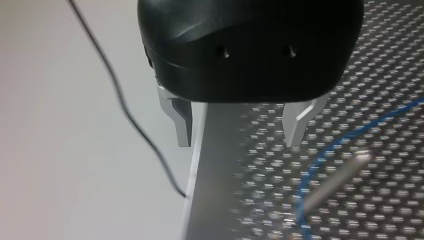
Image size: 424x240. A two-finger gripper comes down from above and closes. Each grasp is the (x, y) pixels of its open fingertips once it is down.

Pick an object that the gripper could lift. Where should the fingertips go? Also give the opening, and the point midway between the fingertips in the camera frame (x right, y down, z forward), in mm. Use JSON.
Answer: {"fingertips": [[323, 159], [360, 194]], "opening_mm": 33, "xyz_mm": [88, 33, 211]}

